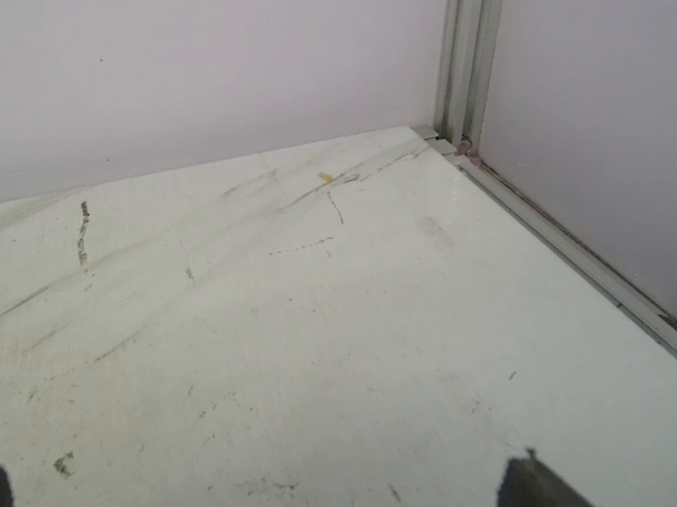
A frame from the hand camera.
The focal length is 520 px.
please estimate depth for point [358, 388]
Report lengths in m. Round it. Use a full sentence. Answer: Measured from the camera, point [358, 388] is 0.26 m away.
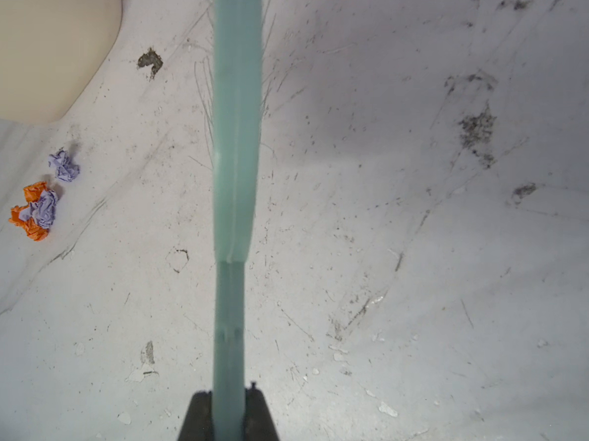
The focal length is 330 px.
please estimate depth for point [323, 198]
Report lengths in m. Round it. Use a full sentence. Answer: Measured from the camera, point [323, 198] is 0.23 m away.
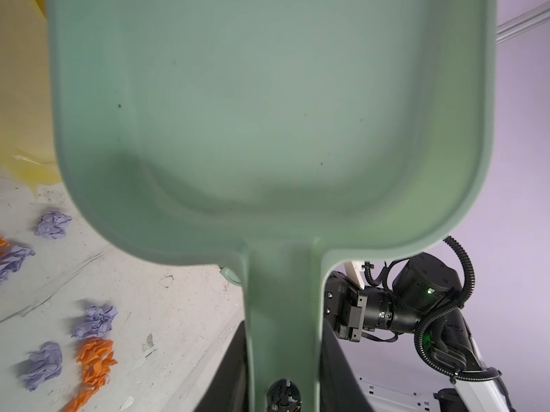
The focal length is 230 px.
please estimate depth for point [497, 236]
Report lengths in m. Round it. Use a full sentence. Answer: Measured from the camera, point [497, 236] is 0.62 m away.
